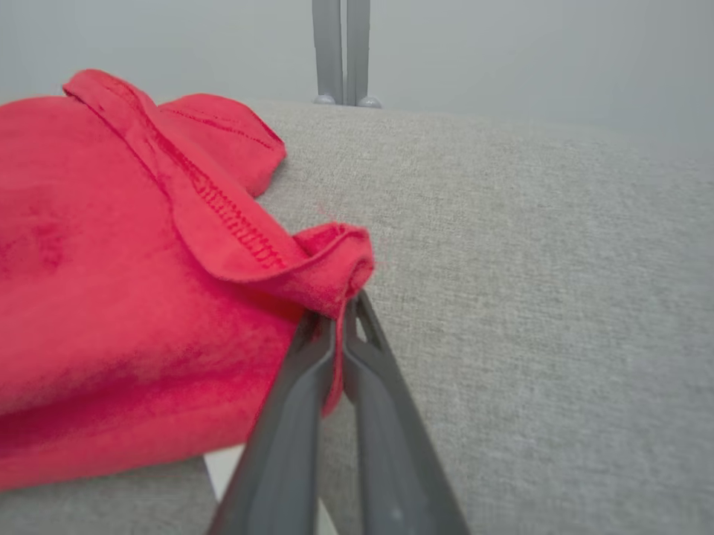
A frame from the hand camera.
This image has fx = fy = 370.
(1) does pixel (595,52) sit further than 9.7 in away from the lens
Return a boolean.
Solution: true
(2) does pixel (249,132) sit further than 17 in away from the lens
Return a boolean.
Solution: false
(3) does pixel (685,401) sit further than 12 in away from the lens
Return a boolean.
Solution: false
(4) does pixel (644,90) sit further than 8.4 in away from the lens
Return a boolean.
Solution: true
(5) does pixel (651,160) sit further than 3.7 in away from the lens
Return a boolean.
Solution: true
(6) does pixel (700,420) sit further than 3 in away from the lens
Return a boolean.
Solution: true
